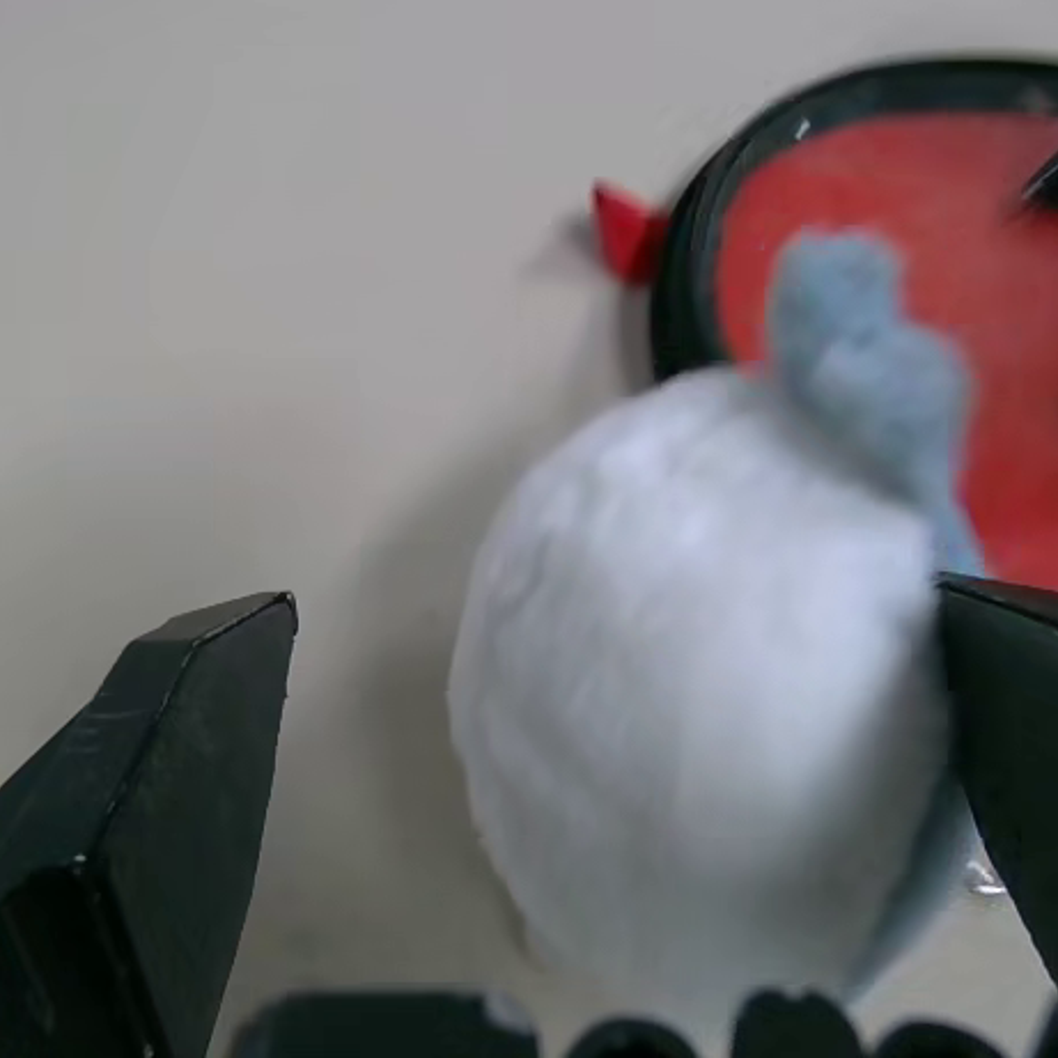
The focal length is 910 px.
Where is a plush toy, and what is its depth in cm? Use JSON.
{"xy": [703, 714], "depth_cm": 8.5}
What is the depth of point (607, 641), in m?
0.092
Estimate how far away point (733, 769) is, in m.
0.084
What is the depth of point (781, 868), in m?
0.084
